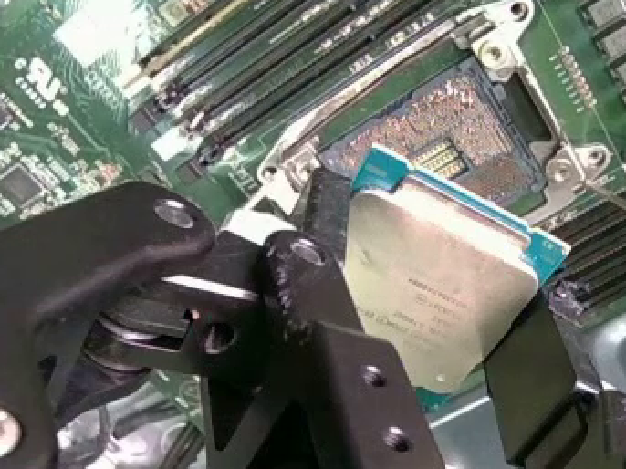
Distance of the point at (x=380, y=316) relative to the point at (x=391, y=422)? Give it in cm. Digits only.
7.2

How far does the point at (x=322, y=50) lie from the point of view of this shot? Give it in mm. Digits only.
227

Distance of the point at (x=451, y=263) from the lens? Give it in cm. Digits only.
14.1

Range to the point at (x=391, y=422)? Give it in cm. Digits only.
7.9

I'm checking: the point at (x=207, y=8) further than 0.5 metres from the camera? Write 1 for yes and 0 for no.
0

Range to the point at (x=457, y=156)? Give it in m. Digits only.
0.239

